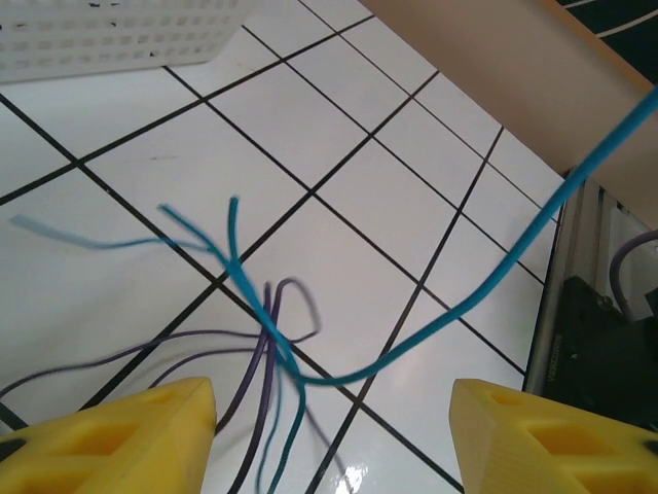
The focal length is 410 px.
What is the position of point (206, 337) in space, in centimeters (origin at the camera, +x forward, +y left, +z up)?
(20.2, 6.0, -4.4)

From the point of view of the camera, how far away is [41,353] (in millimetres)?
169

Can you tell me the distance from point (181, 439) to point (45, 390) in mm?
125

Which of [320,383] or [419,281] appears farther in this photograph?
[419,281]

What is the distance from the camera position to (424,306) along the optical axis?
0.277m

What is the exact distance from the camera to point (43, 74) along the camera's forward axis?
22.6 centimetres

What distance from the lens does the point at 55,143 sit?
21.9 cm

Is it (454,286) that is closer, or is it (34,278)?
(34,278)

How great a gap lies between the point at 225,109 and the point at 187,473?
0.257 metres

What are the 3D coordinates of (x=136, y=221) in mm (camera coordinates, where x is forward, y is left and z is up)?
(217, 102, 15)

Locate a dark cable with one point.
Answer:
(264,401)

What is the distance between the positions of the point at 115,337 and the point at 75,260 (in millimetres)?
43

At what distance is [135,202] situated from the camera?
0.222 metres

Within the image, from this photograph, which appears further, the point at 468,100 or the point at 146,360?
the point at 468,100

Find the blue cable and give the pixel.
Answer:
[247,288]

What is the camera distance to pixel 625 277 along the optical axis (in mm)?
421

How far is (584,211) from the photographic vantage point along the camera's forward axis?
0.450 meters

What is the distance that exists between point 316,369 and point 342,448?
4.1cm

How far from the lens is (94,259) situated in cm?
19.7
